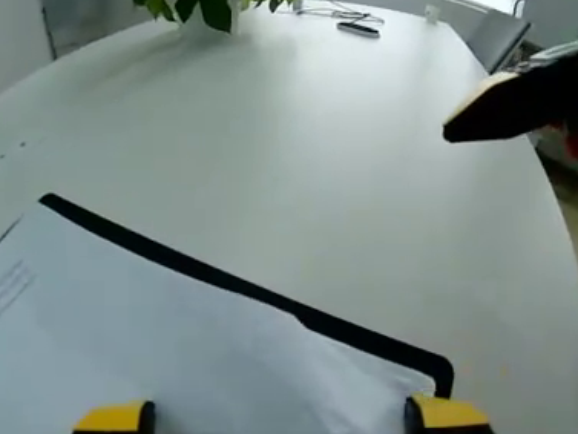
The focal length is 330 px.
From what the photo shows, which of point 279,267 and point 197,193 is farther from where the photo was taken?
point 197,193

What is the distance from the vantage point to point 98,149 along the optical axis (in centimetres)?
27.3

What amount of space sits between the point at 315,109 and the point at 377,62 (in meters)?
0.251

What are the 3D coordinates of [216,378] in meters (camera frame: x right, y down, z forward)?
(-0.030, 0.065, 0.118)

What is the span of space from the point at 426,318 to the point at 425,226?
70 millimetres

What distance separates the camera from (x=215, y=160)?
9.80 inches

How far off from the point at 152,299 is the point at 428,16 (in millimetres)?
1563

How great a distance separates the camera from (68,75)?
1.744ft

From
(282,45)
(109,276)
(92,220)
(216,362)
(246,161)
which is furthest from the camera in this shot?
(282,45)

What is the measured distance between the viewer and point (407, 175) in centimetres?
24.2

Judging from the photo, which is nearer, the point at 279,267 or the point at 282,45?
the point at 279,267

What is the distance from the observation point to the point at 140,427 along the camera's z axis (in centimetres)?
7.6

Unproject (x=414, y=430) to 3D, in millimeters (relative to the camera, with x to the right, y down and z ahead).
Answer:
(41, 66, 80)

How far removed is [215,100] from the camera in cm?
34.1

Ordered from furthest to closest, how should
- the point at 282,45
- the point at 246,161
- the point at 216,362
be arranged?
the point at 282,45
the point at 246,161
the point at 216,362

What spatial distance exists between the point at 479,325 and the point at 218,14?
2.002 ft

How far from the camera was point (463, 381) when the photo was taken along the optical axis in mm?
125

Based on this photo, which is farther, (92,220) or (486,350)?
(92,220)

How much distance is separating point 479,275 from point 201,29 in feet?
2.106

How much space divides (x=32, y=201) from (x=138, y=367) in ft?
0.668

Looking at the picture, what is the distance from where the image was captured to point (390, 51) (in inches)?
22.01

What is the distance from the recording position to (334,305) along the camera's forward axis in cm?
15.7

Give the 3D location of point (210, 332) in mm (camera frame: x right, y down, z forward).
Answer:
(-35, 51, 134)
